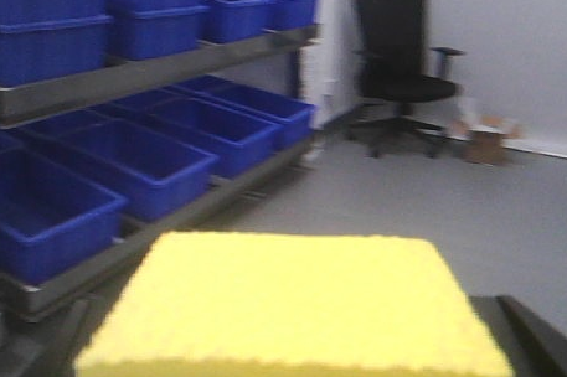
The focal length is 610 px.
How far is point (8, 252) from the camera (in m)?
1.630
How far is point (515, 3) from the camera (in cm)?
364.6
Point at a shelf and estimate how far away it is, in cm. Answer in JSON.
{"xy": [134, 76], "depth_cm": 183.0}
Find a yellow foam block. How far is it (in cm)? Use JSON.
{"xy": [294, 356], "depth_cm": 7.1}
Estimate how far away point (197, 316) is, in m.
0.080
